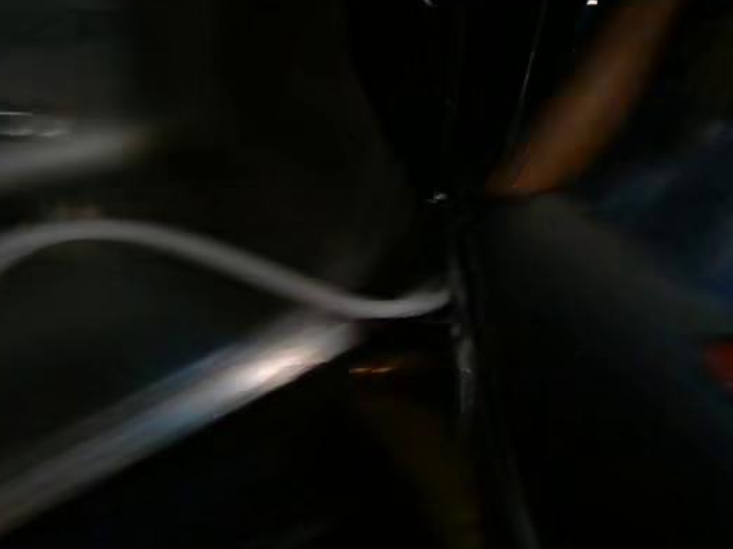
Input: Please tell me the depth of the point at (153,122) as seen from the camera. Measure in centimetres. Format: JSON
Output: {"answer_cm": 39.2}
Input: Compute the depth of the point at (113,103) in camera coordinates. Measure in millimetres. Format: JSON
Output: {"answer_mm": 380}
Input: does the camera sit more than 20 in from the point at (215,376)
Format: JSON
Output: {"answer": false}
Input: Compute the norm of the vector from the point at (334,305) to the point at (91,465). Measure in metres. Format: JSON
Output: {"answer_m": 0.152}
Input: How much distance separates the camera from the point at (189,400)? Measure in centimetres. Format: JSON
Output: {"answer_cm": 31.4}
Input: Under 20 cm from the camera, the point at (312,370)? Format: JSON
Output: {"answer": false}
